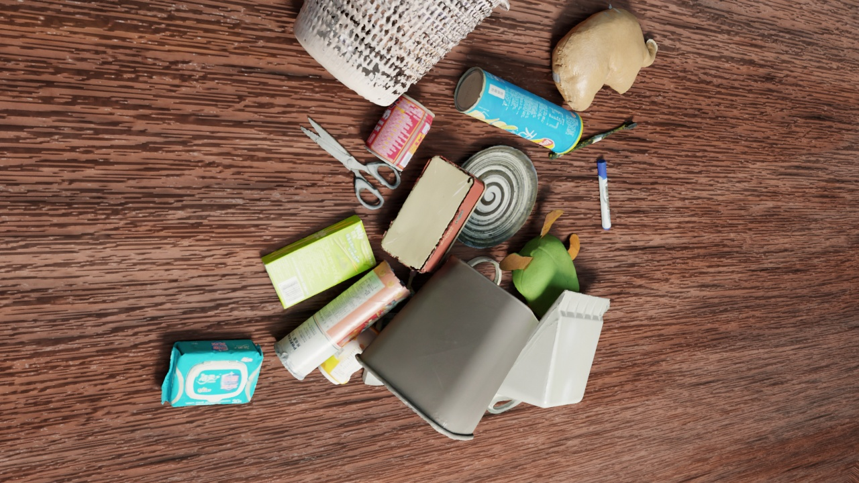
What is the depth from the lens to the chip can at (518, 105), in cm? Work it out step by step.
Edges: (457, 84), (579, 140)
True size across the line of sight ≈ 20.8 cm
Size in the image = √((579 − 457)² + (140 − 84)²) = 134 px
Focal length ≈ 620 px
Distance = focal length × true size / size in the image = 620 × 20.8 / 134 = 96.2 cm
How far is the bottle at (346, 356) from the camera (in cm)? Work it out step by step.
Edges: (323, 375), (377, 332)
True size across the line of sight ≈ 11.2 cm
Size in the image = √((377 − 323)² + (375 − 332)²) = 69 px
Distance = focal length × true size / size in the image = 620 × 11.2 / 69 = 100.6 cm
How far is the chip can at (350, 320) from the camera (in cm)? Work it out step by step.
Edges: (283, 365), (395, 277)
True size across the line of sight ≈ 22.0 cm
Size in the image = √((395 − 283)² + (365 − 277)²) = 142 px
Distance = focal length × true size / size in the image = 620 × 22.0 / 142 = 96.1 cm
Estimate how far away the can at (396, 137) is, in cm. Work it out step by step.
Edges: (418, 101), (381, 160)
True size across the line of sight ≈ 9.8 cm
Size in the image = √((418 − 381)² + (160 − 101)²) = 70 px
Distance = focal length × true size / size in the image = 620 × 9.8 / 70 = 86.8 cm
